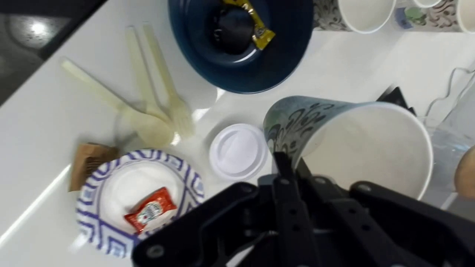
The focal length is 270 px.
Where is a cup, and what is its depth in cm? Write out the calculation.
Location: (360, 16)
Endpoints: (314, 16), (390, 16)
Size in the image = 390 - 314 = 76 px
Real size ~ 8.6 cm
Depth = focal length * real size / size in the image = 270 * 8.6 / 76 = 30.6 cm
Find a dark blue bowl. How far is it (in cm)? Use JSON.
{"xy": [246, 73], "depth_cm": 36.6}
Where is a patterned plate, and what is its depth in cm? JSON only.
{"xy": [111, 191], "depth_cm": 35.2}
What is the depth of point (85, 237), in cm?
32.0
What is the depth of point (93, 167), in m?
0.335
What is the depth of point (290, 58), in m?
0.348
